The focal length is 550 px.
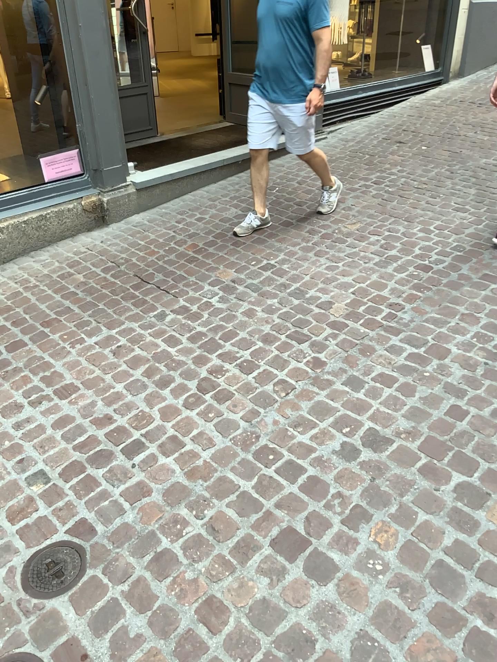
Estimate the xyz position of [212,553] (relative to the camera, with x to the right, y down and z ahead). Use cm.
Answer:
(-11, 72, 172)

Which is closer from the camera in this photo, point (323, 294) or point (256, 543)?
point (256, 543)

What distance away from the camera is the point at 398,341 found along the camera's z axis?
2.58 metres

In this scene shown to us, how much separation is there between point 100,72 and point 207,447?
265 cm

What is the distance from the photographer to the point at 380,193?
4.11 meters

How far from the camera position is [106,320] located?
2904mm

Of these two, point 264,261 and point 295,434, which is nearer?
point 295,434

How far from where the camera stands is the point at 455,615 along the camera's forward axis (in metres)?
1.50

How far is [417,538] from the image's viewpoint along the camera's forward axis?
1.70m

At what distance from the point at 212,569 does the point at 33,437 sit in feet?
3.19

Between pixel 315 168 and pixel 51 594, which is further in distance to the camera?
pixel 315 168

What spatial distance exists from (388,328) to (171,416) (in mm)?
1136

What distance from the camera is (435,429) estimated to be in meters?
2.09

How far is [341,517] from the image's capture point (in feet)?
5.87

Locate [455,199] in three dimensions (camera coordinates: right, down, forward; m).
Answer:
(1.48, -0.89, 3.92)

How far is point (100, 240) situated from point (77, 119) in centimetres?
81

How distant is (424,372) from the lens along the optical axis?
7.79ft

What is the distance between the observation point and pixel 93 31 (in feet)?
11.1

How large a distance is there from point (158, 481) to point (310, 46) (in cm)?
259

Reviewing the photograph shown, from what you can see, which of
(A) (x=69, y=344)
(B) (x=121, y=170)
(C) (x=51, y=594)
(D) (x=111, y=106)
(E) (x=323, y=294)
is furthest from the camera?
(B) (x=121, y=170)

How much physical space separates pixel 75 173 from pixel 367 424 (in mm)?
2761

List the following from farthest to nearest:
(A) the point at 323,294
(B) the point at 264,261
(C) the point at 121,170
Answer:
(C) the point at 121,170 → (B) the point at 264,261 → (A) the point at 323,294

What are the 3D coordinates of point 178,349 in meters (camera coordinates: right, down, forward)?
(-0.33, 0.12, 2.66)
